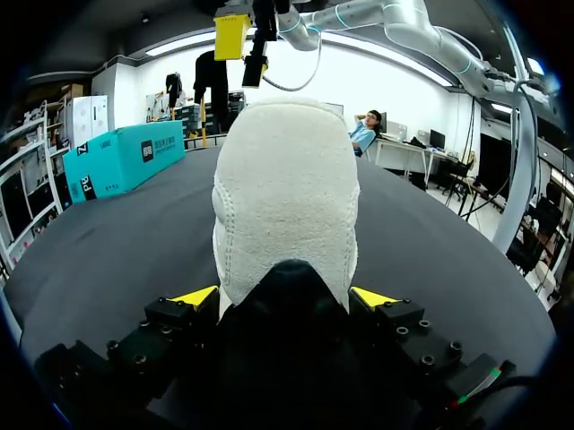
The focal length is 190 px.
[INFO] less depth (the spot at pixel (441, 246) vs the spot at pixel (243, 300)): The spot at pixel (243, 300).
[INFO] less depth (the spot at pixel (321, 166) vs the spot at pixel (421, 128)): The spot at pixel (321, 166).
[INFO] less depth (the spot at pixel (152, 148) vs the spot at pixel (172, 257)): The spot at pixel (172, 257).
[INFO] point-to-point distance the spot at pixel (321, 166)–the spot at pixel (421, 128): 460.4 cm.
